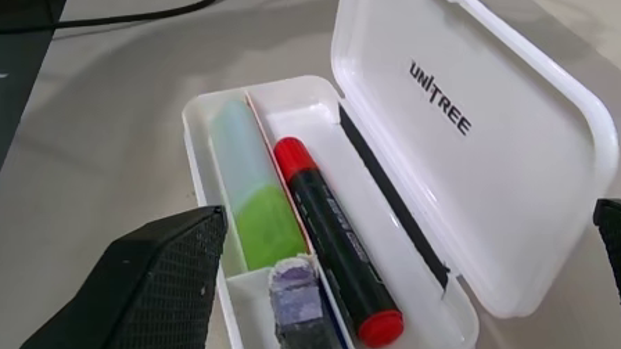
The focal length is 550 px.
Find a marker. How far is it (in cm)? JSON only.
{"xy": [362, 294], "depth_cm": 18.5}
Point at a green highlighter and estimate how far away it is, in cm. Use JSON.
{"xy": [266, 225], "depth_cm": 20.8}
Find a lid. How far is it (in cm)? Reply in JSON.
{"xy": [496, 148], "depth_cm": 17.0}
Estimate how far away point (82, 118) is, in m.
0.277
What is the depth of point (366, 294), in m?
0.184
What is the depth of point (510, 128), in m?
0.163
